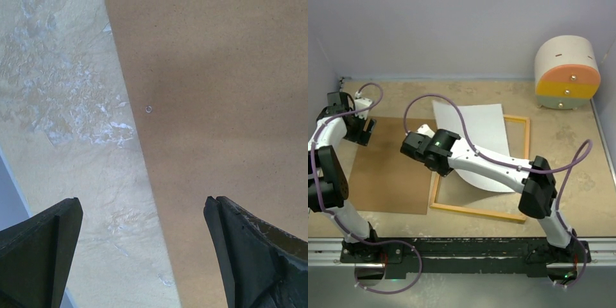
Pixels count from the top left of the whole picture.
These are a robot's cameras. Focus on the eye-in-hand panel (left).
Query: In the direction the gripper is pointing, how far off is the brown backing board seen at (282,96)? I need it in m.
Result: ~0.063 m
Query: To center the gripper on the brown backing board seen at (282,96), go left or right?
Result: Right
